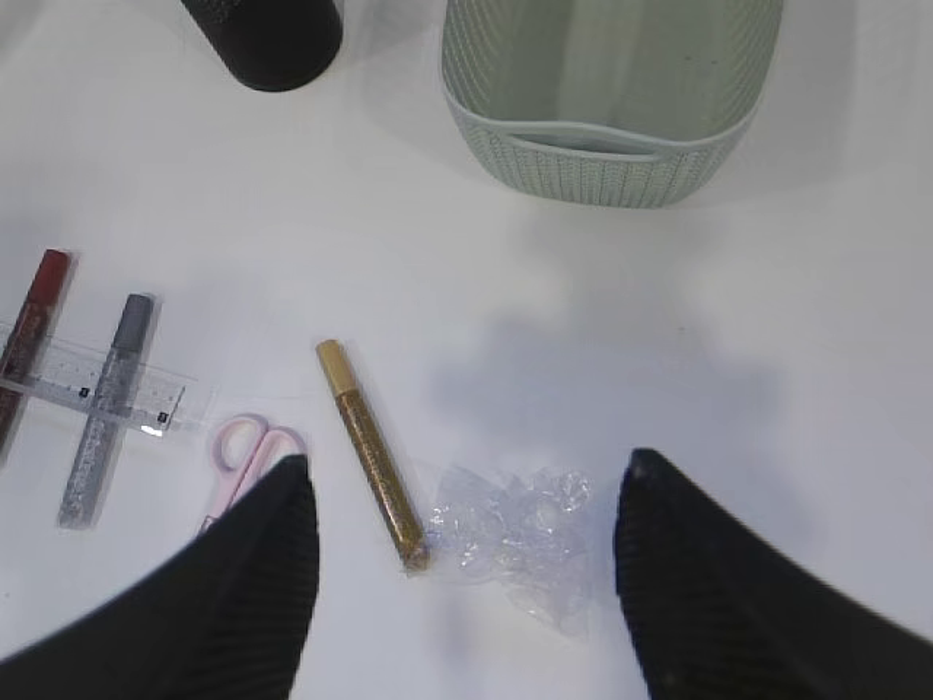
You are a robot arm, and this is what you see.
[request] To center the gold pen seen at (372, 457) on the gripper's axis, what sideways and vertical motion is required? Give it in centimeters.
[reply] left 4 cm; down 14 cm
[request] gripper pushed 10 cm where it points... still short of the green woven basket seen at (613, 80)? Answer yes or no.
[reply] yes
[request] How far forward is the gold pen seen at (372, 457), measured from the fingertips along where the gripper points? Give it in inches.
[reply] approx. 8 in
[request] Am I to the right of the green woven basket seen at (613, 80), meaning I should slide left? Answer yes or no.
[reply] no
